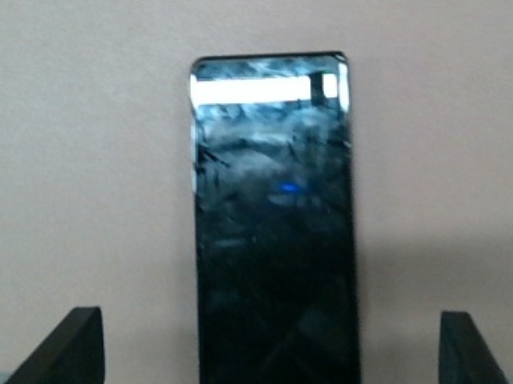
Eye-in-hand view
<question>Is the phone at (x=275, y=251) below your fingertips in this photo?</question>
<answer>No.</answer>
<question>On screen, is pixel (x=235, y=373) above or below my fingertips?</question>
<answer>Pixel (x=235, y=373) appears below the fingertips in the image.</answer>
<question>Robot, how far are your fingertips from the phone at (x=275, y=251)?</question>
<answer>9 centimeters in a straight line.</answer>
